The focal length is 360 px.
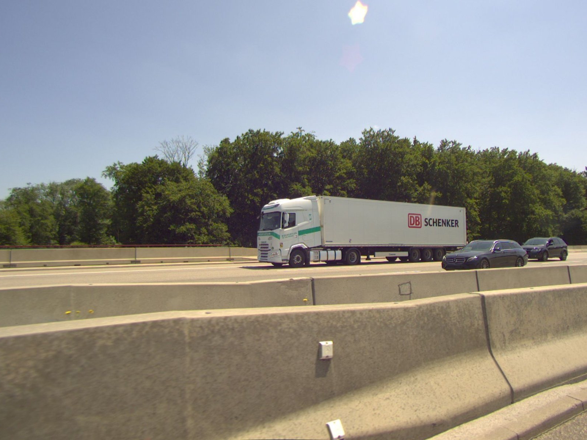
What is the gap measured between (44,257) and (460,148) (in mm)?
76745

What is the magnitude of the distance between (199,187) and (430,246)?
33.1m

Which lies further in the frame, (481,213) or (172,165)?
(481,213)

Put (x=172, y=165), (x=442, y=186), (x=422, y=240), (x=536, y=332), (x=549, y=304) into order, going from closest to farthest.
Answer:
(x=536, y=332) < (x=549, y=304) < (x=422, y=240) < (x=172, y=165) < (x=442, y=186)

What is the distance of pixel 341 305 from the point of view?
15.9 feet

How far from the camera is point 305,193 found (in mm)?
59190

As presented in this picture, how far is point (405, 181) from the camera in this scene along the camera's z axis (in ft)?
222

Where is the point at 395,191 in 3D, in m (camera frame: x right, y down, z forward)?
(19.06, -5.11, 67.95)

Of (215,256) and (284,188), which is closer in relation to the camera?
(215,256)

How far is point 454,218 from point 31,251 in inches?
1085

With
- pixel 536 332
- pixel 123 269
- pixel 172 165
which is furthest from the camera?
pixel 172 165

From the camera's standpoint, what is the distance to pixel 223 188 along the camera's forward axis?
208 ft

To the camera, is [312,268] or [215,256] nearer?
[312,268]

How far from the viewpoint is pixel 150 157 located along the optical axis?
186ft

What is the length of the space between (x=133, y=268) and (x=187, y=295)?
17410mm

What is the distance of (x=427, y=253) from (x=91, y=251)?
21811mm

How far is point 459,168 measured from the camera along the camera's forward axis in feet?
238

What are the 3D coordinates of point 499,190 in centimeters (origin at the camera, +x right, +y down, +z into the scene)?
(4381, -605, 7779)

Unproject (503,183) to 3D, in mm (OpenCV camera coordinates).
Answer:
(45767, -7641, 80069)

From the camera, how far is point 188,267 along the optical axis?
65.9 ft

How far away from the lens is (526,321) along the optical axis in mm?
3626

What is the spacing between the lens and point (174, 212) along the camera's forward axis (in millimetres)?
47168

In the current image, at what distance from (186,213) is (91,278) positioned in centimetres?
3613
